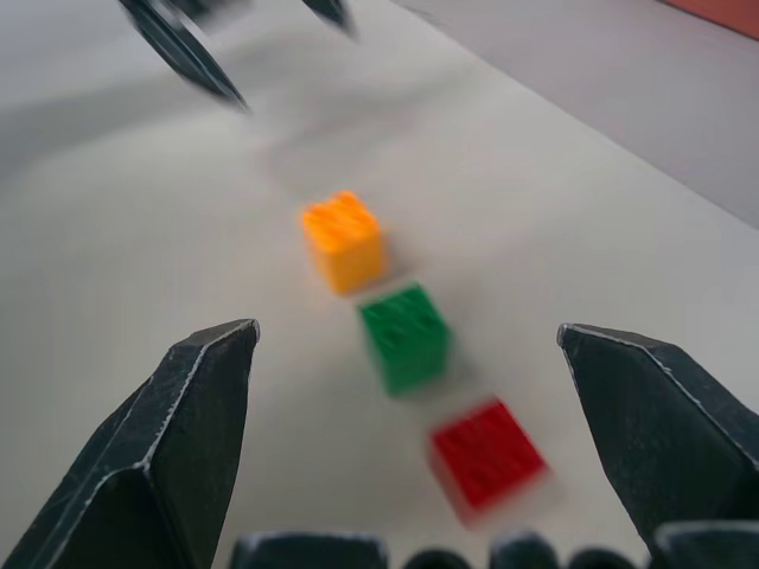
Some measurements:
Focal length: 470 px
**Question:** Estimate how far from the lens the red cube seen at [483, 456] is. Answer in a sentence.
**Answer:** The distance from the camera to the red cube seen at [483, 456] is 17.1 centimetres.

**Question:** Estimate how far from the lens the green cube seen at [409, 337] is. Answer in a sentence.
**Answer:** The distance from the camera to the green cube seen at [409, 337] is 19.2 centimetres.

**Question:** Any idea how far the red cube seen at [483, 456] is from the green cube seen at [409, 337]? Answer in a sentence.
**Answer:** From the red cube seen at [483, 456] to the green cube seen at [409, 337] it is 5.3 centimetres.

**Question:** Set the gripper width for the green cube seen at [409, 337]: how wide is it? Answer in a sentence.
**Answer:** In reality, the green cube seen at [409, 337] is 3.1 centimetres wide.

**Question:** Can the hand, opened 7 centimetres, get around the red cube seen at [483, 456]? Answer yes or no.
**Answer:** Yes

